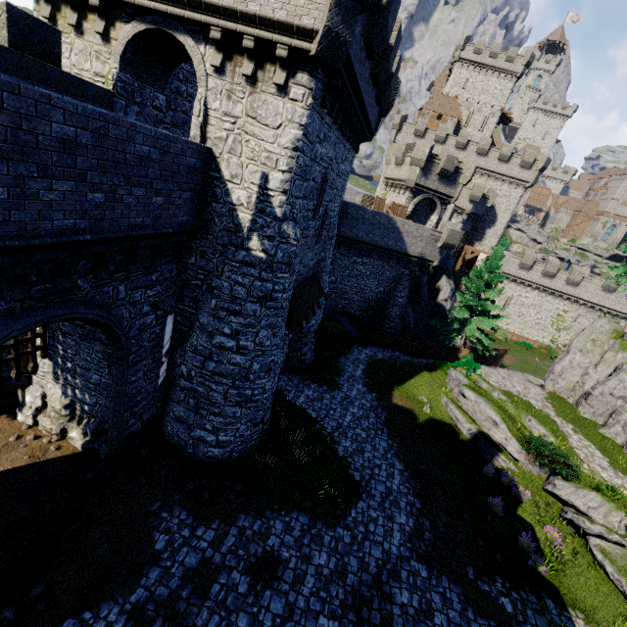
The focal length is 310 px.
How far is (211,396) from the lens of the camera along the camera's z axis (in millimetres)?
11781

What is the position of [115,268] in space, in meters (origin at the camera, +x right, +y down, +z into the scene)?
(-5.43, -1.22, 8.58)

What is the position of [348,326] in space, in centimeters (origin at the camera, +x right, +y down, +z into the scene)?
(311, 118, 2805)

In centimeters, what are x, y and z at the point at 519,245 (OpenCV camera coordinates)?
(4761, -1572, 7238)

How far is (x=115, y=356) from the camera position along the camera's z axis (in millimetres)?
9836

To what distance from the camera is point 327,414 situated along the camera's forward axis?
1706cm

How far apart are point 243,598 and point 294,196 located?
12.0 meters

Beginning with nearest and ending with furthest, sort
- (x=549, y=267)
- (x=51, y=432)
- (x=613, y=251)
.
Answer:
(x=51, y=432) < (x=549, y=267) < (x=613, y=251)

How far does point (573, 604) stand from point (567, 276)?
40.0 metres

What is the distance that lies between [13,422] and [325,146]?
1566 cm

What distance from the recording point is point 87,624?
24.7 feet

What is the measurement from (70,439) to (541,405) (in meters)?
25.7

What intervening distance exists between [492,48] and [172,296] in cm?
6432

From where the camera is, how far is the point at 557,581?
474 inches

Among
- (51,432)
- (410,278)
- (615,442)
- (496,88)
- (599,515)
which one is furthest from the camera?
(496,88)

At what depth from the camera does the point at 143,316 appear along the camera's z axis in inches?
412

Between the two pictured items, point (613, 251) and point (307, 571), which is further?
point (613, 251)

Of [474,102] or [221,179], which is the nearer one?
[221,179]

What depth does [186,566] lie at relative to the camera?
9.11 metres

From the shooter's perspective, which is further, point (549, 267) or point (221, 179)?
point (549, 267)

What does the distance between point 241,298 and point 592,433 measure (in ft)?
73.0

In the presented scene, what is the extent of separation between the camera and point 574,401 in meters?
22.0

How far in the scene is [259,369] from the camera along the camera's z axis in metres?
11.6
